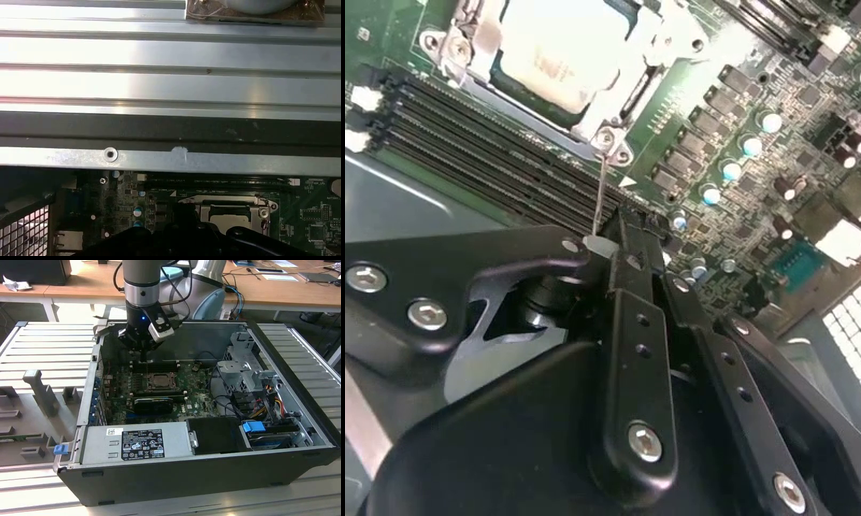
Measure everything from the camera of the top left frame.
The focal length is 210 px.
[INFO] the surface at 122,82 z distance from camera (m): 0.246
[INFO] more remote of the surface at 178,76 and the cpu near 227,212: surface at 178,76
[INFO] the surface at 299,194 observed depth (m): 0.216
[INFO] the surface at 278,199 camera distance (m): 0.216
